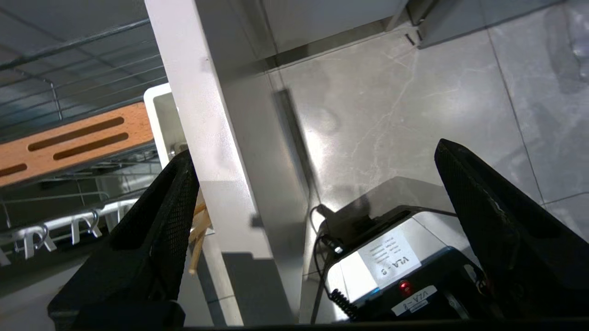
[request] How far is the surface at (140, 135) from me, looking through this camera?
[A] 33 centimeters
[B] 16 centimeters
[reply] A
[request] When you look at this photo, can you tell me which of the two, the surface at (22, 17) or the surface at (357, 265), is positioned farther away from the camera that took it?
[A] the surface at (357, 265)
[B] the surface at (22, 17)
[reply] A
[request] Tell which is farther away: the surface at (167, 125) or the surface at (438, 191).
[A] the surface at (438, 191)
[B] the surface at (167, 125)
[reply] A
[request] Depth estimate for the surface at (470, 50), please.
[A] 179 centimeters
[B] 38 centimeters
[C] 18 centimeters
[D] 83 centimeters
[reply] D
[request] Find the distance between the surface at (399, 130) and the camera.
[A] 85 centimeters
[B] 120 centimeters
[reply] A
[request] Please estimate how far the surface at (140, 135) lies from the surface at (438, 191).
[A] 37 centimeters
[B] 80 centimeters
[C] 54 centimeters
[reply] B
